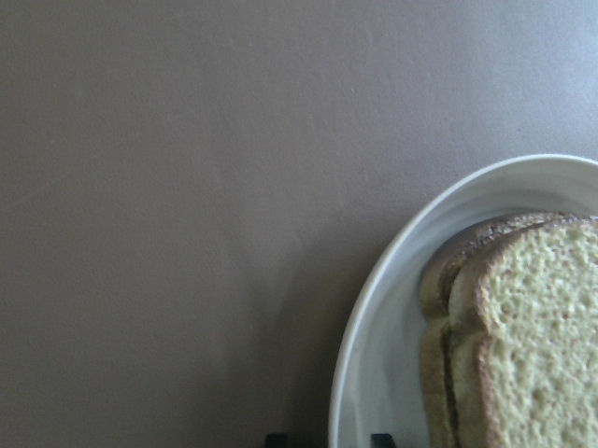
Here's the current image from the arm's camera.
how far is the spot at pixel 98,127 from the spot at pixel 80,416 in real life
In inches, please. 3.6 inches
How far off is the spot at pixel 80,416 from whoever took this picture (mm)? 134 millimetres
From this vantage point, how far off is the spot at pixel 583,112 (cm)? 21.2 centimetres
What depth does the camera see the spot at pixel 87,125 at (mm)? 142 millimetres
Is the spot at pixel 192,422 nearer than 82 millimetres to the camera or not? no
